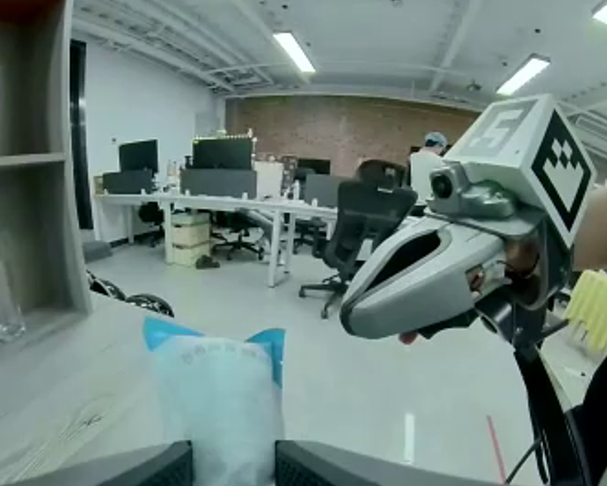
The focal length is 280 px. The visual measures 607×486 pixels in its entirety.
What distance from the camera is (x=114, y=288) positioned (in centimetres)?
123.2

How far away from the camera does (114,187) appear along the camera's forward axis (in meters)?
2.808

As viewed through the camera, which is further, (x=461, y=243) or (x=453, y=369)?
(x=453, y=369)

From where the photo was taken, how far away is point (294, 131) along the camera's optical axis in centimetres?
496.8

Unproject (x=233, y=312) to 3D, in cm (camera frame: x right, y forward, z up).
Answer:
(-51.2, 196.4, -51.3)

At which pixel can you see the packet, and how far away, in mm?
(220, 452), 83 mm

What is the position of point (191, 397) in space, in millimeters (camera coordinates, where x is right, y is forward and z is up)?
(-47, 101, -67)

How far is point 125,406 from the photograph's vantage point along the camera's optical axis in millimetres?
220

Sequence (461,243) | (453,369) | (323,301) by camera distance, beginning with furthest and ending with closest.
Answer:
(323,301)
(453,369)
(461,243)

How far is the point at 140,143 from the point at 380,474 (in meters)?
3.449

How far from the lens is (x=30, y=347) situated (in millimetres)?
261

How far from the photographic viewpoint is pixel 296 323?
1.940 m

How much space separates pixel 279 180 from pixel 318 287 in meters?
0.986

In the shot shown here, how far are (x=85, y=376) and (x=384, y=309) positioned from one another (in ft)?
1.137

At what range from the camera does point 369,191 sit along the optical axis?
1831mm

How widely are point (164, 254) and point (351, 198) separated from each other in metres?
2.415

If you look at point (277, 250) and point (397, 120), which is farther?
point (397, 120)

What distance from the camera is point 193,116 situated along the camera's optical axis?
449.8cm
